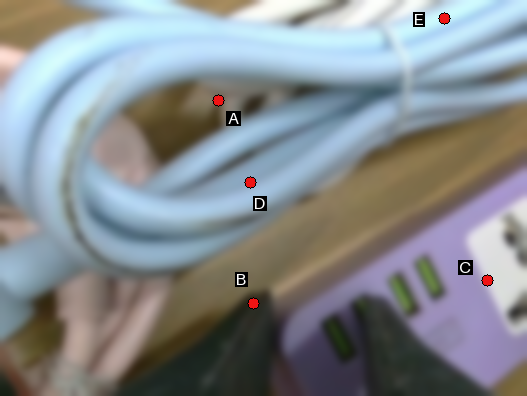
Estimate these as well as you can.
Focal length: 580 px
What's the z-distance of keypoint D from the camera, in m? 0.115 metres
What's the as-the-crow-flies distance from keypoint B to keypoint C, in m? 0.067 metres
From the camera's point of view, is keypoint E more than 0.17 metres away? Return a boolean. False
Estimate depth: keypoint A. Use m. 0.176 metres
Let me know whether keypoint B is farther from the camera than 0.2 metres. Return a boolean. False
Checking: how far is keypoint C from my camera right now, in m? 0.156 metres
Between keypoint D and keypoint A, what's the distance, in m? 0.067 metres
